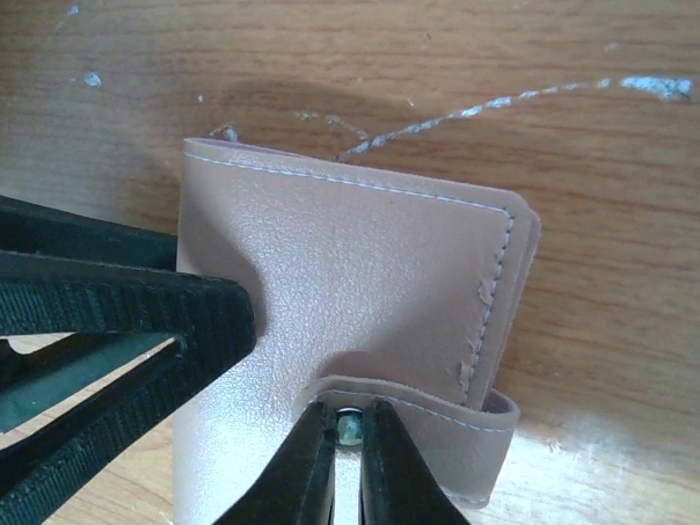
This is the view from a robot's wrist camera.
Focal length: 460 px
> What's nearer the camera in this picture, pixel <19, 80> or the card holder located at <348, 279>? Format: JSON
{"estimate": "card holder located at <348, 279>"}
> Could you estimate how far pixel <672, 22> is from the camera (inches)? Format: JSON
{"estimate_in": 3.0}
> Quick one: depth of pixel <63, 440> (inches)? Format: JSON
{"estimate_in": 3.1}
